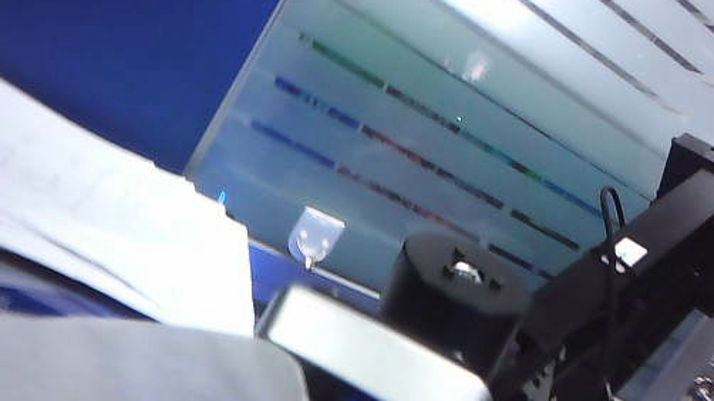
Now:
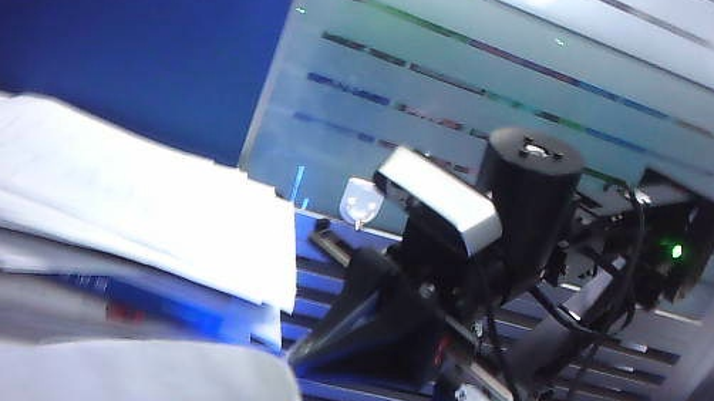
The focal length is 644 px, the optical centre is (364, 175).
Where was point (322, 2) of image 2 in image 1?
[308, 2]
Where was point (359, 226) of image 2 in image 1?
[309, 265]
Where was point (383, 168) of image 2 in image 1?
moved
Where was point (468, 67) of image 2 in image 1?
[451, 104]
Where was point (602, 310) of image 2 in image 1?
moved
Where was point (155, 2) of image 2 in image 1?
out of view
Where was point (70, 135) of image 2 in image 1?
out of view
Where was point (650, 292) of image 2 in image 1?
moved
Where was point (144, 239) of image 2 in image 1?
[71, 245]
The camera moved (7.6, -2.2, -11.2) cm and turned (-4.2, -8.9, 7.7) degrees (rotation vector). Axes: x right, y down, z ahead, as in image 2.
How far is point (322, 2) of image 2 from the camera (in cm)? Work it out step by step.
Match in image 1: (308, 2)
Lens distortion: small
With the camera's turn undone = (308, 2) rotated by (4.2, 8.9, -7.7) degrees = (382, -46)
Shift in x = 382 − 322 = 60 px
Pixels from centre = 382 − 364 = 18 px
Depth = (focal length × move right − pixels from centre × move ahead) / shift = (644 × 7.6 − 18 × (-11.2)) / 60 = (4894.4 − (-201.6)) / 60 = 5096 / 60 = 84.9 cm
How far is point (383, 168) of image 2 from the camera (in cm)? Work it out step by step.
Match in image 1: it moved, so can't triangulate
Depth ≈ 34.4 cm
